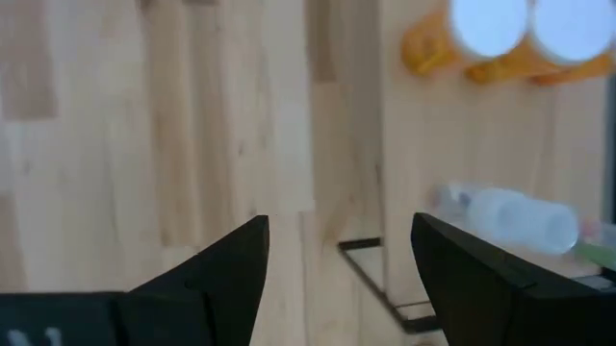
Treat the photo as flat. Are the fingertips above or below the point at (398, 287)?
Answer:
above
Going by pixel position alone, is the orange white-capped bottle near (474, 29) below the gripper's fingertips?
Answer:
no
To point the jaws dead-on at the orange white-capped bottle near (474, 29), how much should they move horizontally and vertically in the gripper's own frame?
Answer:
right: 7.3 centimetres / up: 7.1 centimetres
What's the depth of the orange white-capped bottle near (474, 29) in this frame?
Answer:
about 16.2 centimetres
